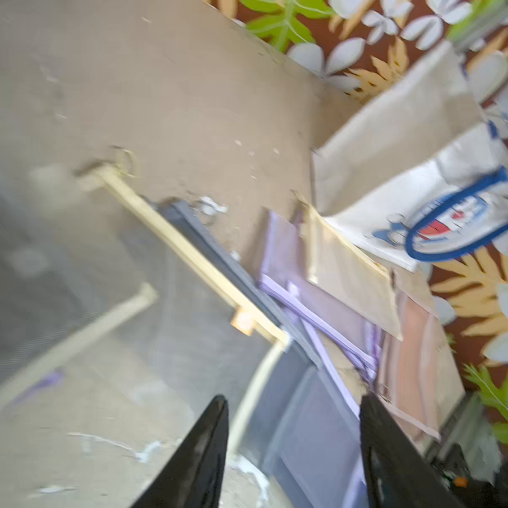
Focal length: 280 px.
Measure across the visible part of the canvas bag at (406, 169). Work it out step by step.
Actual span ~ 28.4 cm
Opposite edges: (371, 102), (453, 258)
Span in pixels = sqrt((453 - 371)**2 + (258 - 102)**2) = 176 px
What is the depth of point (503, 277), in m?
0.629
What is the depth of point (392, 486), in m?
0.068
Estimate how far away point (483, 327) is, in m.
0.658
